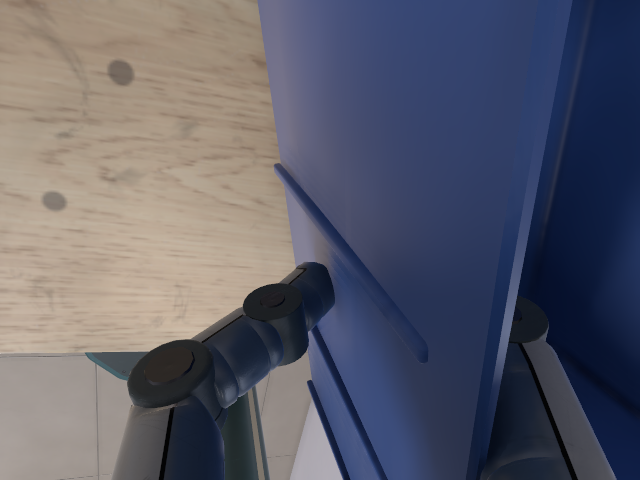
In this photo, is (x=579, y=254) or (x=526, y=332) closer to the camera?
(x=526, y=332)

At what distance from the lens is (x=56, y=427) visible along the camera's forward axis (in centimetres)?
135.8

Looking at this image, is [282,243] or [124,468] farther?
[282,243]

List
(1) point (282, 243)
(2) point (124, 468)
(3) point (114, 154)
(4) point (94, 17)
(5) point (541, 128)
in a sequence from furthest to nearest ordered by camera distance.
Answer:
(1) point (282, 243), (3) point (114, 154), (4) point (94, 17), (2) point (124, 468), (5) point (541, 128)

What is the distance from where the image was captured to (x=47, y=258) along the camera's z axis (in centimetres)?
22.1

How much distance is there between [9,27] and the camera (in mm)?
173

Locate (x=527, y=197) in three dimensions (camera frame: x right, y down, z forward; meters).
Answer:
(0.018, -0.004, 0.034)

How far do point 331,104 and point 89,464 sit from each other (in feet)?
6.15

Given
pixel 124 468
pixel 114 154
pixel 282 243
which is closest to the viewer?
pixel 124 468

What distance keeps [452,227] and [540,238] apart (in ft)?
0.67

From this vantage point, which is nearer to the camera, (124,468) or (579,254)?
(124,468)

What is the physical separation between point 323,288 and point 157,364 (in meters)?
0.04

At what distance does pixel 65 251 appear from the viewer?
222mm

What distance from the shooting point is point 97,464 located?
148.2 cm

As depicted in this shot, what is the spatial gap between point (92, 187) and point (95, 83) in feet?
0.18

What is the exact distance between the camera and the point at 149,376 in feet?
0.25

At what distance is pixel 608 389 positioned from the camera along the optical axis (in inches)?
7.79

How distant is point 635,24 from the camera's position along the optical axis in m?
0.15

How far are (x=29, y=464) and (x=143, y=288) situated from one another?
1683mm

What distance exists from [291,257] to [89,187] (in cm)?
12.6

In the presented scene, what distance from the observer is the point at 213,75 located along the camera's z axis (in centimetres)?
20.3

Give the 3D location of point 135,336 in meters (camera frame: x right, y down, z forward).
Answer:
(-0.124, 0.065, 0.258)

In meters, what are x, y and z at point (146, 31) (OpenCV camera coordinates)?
(-0.084, -0.101, 0.187)
